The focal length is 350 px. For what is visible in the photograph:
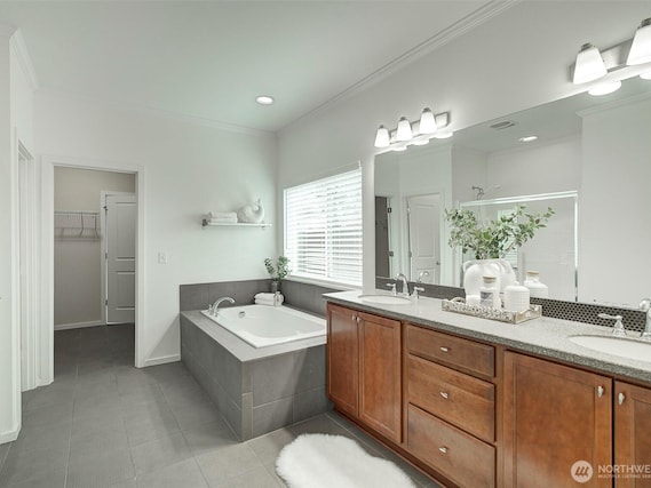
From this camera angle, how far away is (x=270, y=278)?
14.0 ft

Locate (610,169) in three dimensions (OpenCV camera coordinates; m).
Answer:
(1.29, -0.34, 1.64)

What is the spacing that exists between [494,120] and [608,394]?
150 centimetres

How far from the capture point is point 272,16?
2.09 metres

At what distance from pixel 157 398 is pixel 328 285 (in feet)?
5.80

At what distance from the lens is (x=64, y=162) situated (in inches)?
121

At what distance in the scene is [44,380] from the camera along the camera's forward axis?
296cm

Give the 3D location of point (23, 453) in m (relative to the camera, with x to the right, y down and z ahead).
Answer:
(-1.82, 1.26, 2.01)

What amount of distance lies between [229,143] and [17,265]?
2.37 meters

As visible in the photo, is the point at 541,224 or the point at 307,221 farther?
the point at 307,221

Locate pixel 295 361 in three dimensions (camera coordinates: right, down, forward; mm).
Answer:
(-214, 826, 2426)

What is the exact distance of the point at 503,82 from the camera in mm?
2039

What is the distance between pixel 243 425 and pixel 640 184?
2.42m

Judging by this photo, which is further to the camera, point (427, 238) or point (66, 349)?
point (66, 349)

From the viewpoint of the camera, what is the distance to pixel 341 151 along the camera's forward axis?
3268mm

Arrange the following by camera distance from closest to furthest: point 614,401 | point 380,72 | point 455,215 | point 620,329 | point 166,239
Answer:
point 614,401 < point 620,329 < point 455,215 < point 380,72 < point 166,239

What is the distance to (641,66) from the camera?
61.5 inches

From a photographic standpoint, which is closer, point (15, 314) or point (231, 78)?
point (15, 314)

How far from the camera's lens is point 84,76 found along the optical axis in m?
2.75

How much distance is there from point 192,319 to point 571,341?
3.02 metres

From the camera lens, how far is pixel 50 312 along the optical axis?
3.01 metres

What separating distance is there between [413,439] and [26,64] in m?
3.68

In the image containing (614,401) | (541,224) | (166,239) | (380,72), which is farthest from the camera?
(166,239)
